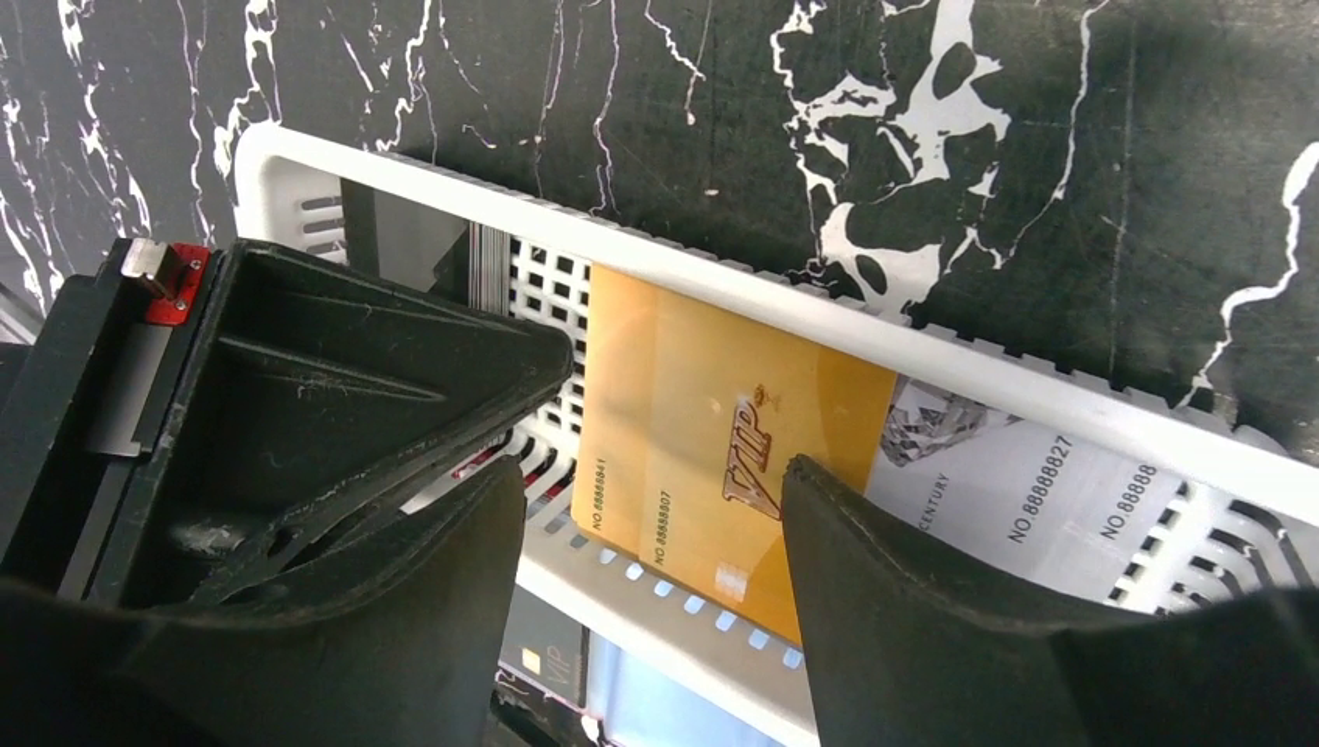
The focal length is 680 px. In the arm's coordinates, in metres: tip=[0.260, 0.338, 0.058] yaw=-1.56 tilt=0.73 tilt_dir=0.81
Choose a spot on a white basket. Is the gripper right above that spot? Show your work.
White basket: at (1220, 551)
Going straight down, the gripper lands at: (691, 435)
Error right in the image ≈ 0.107 m
Error up in the image ≈ -0.008 m
Image right, in the arm's axes = (cos(yaw), sin(yaw)) = (cos(-1.56), sin(-1.56)) = (0.011, -1.000)
Image up, in the arm's axes = (-sin(yaw), cos(yaw)) = (1.000, 0.011)
Move = error right · image right + error up · image up = 0.107 · (0.011, -1.000) + (-0.008) · (1.000, 0.011) = (-0.007, -0.107) m
New position = tip + move = (0.260, 0.338) + (-0.007, -0.107) = (0.253, 0.231) m
Length of the move = √((-0.007)² + (-0.107)²) = 0.107 m
Lined up (within 0.02 m)? 0.107 ≥ 0.02, so no
